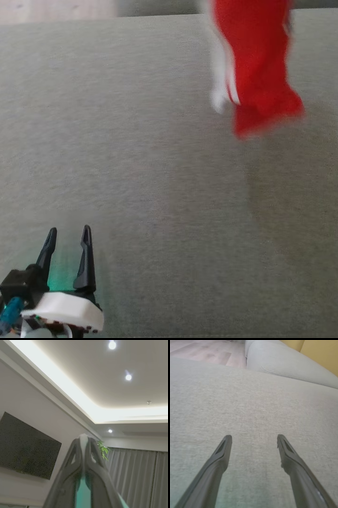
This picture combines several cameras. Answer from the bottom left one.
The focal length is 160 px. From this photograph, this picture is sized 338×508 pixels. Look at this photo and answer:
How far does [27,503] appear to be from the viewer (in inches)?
85.35

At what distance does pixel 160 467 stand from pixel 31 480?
253.1 cm

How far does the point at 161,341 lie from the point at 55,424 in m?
2.057

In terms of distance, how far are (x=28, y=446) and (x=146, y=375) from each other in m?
1.984

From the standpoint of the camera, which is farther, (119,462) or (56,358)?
(119,462)

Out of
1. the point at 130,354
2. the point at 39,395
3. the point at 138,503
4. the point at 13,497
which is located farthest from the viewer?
the point at 138,503

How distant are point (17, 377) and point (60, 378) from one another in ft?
2.274

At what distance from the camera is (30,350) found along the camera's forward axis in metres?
2.271

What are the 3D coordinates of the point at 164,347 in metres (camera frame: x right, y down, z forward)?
(0.883, -0.842, 1.776)

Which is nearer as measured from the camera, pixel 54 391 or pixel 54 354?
pixel 54 354

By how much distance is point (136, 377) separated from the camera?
2329mm

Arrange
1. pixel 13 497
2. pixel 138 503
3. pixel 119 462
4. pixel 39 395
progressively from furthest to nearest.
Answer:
pixel 119 462 > pixel 138 503 > pixel 39 395 > pixel 13 497

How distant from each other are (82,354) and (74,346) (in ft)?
0.498

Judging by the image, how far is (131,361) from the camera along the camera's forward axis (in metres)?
2.084

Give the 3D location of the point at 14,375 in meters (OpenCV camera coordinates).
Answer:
(-1.028, -0.720, 2.373)

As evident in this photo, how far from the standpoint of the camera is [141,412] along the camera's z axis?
307.9cm

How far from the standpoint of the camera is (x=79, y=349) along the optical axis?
83.87 inches

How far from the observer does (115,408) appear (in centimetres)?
326.3

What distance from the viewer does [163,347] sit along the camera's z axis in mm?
1797

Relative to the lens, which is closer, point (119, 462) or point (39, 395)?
point (39, 395)

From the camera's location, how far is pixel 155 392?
2.507 meters

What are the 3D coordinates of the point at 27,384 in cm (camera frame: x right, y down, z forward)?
(-89.6, -62.7, 254.5)

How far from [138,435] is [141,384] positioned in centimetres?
156.3
